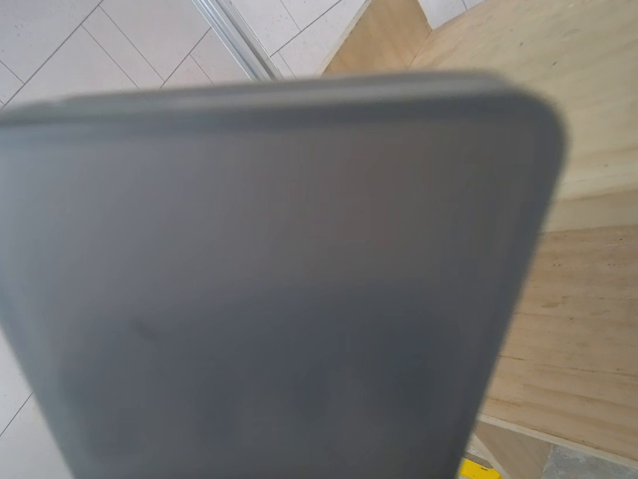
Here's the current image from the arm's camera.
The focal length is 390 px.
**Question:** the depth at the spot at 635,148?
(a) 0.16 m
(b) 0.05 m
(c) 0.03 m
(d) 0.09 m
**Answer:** (a) 0.16 m

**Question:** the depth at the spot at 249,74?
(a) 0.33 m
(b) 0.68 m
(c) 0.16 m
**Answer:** (b) 0.68 m

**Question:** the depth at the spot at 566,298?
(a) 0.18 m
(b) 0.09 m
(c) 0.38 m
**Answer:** (c) 0.38 m

